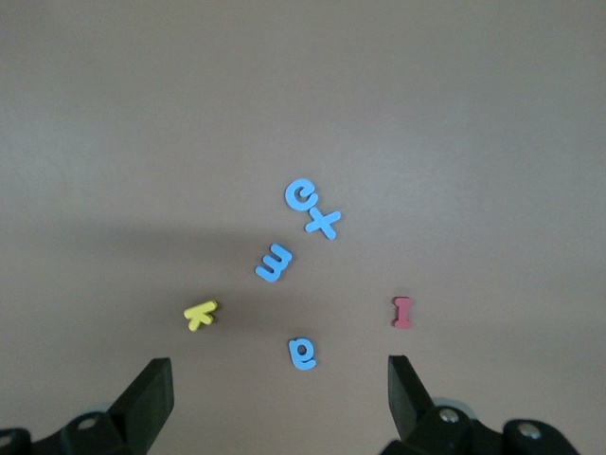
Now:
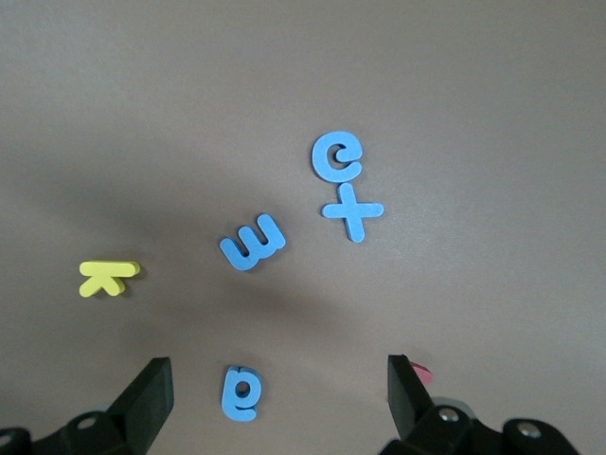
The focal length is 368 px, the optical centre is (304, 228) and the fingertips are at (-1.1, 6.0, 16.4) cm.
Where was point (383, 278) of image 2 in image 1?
[358, 253]
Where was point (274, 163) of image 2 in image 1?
[267, 213]
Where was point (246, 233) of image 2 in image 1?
[267, 259]
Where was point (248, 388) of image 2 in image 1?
[304, 348]
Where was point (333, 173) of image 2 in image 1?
[303, 205]
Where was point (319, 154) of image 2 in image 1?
[290, 198]
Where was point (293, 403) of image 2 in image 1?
[335, 347]
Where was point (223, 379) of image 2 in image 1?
[288, 348]
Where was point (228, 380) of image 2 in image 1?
[291, 347]
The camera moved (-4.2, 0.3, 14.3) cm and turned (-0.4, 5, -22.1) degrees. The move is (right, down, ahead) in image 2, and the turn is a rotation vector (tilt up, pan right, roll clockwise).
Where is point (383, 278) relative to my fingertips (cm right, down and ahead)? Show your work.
Match in image 1: (358, 253)
Lens distortion: small
Corrected for the turn = (358, 253) rotated by (0.4, -5, 22.1) degrees = (314, 263)
Parallax in x = 314 - 383 = -69 px
Pixels from centre = 314 - 304 = 10 px
Depth = (focal length × move right - pixels from centre × move ahead) / parallax = (368 × (-4.2) - 10 × 14.3) / (-69) = (-1545.6 - 143) / (-69) = -1688.6 / (-69) = 24.5 cm
Right of the camera = (x - centre x) × depth / focal length = (383 - 304) × 24.5 / 368 = 5.3 cm
Down from the camera = (y - centre y) × depth / focal length = (278 - 228) × 24.5 / 368 = 3.3 cm
Offset = (right, down, depth) - fingertips = (5.3, 3.3, 24.5) - (-1.1, 6.0, 16.4) = (6.4, -2.7, 8.1) cm
Would closing now pinch that exact spot? no
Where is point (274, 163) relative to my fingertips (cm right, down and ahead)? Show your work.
Match in image 1: (267, 213)
Lens distortion: small
Corrected for the turn = (267, 213) rotated by (0.4, -5, 22.1) degrees = (244, 191)
Parallax in x = 244 - 274 = -30 px
Pixels from centre = 244 - 304 = -60 px
Depth = (focal length × move right - pixels from centre × move ahead) / parallax = (368 × (-4.2) - (-60) × 14.3) / (-30) = (-1545.6 - (-858)) / (-30) = -687.6 / (-30) = 22.9 cm
Right of the camera = (x - centre x) × depth / focal length = (274 - 304) × 22.9 / 368 = -1.9 cm
Down from the camera = (y - centre y) × depth / focal length = (163 - 228) × 22.9 / 368 = -4.0 cm
Offset = (right, down, depth) - fingertips = (-1.9, -4.0, 22.9) - (-1.1, 6.0, 16.4) = (-0.8, -10.0, 6.5) cm
Would closing now pinch that exact spot? no
